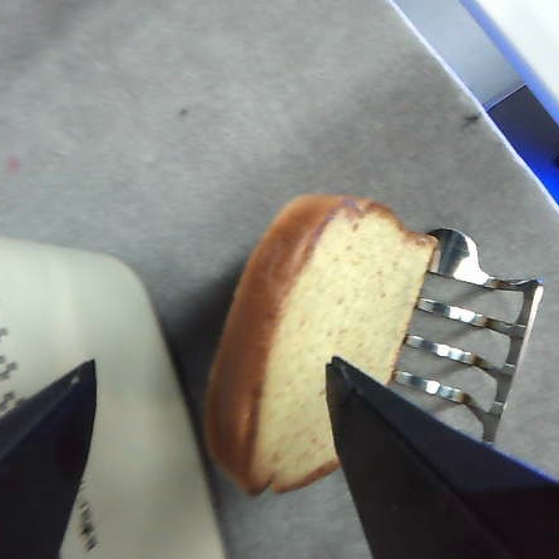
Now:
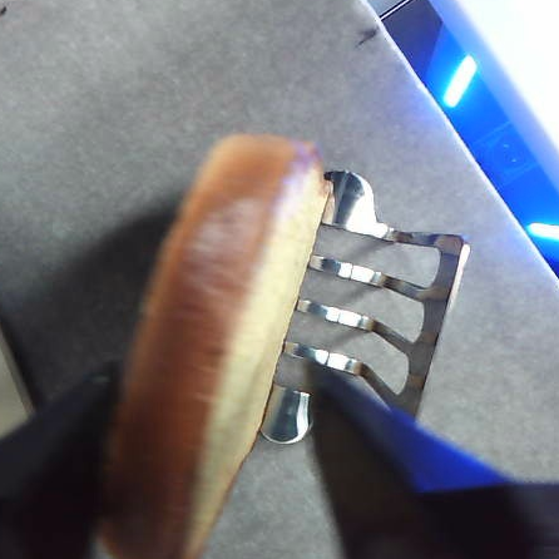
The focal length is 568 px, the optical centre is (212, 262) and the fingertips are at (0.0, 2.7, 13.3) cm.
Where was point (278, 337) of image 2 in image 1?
[375, 356]
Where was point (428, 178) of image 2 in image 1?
[525, 235]
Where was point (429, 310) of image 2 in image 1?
[513, 343]
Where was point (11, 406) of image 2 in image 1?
[175, 407]
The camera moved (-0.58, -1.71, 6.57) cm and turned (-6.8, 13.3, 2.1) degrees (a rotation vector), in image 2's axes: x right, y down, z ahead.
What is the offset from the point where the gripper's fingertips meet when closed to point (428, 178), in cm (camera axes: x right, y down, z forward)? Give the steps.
Match in image 1: (525, 235)
Lens distortion: small
With the camera's turn undone = (525, 235) rotated by (6.8, -13.3, -2.1) degrees = (371, 164)
Disparity in x = 371 - 428 = -57 px
Pixels from centre = 371 - 212 = 159 px
Depth = (focal length * move right - pixels from centre * move ahead) / disparity = (568 * (-0.58) - 159 * 6.57) / (-57) = (-329.44 - 1044.63) / (-57) = -1374.07 / (-57) = 24.1 cm
Right of the camera = (x - centre x) * depth / focal length = (428 - 212) * 24.1 / 568 = 9.2 cm
Down from the camera = (y - centre y) * depth / focal length = (178 - 262) * 24.1 / 568 = -3.6 cm
From the fingertips = (right, down, depth) - fingertips = (9.2, -3.6, 24.1) - (0.0, 2.7, 13.3) = (9.2, -6.3, 10.8) cm
If I closed now, would that point be between the fingertips? no
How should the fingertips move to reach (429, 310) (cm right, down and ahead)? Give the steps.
Match in image 1: (513, 343)
Lens distortion: small
With the camera's turn undone = (513, 343) rotated by (6.8, -13.3, -2.1) degrees = (360, 263)
Disparity in x = 360 - 429 = -69 px
Pixels from centre = 360 - 212 = 148 px
Depth = (focal length * move right - pixels from centre * move ahead) / disparity = (568 * (-0.58) - 148 * 6.57) / (-69) = (-329.44 - 972.36) / (-69) = -1301.8 / (-69) = 18.9 cm
Right of the camera = (x - centre x) * depth / focal length = (429 - 212) * 18.9 / 568 = 7.2 cm
Down from the camera = (y - centre y) * depth / focal length = (310 - 262) * 18.9 / 568 = 1.6 cm
From the fingertips = (right, down, depth) - fingertips = (7.2, 1.6, 18.9) - (0.0, 2.7, 13.3) = (7.2, -1.1, 5.6) cm
If I closed now, would that point be between the fingertips? no
